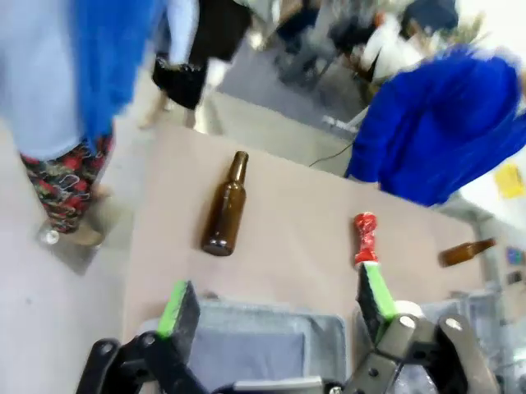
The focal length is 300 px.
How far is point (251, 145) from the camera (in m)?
1.947
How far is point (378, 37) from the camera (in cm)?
202.1
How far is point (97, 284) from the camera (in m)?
1.118
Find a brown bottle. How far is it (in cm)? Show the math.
Position in the image: (219, 235)
Endpoints: (214, 200), (243, 206)
Apparent size = √((243 − 214)² + (206 − 200)²) = 30 px
Real size ≈ 4.8 cm
Depth = focal length × real size / apparent size = 300 × 4.8 / 30 = 48.0 cm
